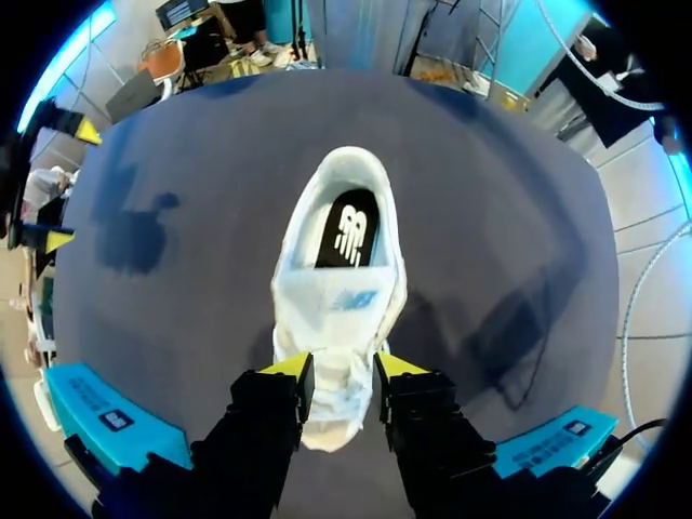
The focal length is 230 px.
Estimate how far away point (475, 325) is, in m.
0.250
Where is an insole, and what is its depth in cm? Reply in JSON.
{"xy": [347, 245], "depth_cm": 21.5}
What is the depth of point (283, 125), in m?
0.289
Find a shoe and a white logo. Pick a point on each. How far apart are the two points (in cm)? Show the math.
Shoe: pixel (340, 275), depth ≈ 16.0 cm
White logo: pixel (354, 222), depth ≈ 21.3 cm
Difference across the image ≈ 4.9 cm
Depth difference = 21.3 − 16.0 = 5.3 cm
Distance = √(difference across the image² + depth difference²) = √(4.9² + 5.3²) = 7.2 cm
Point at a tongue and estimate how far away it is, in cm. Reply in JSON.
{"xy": [354, 297], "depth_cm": 15.6}
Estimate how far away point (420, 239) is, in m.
0.265
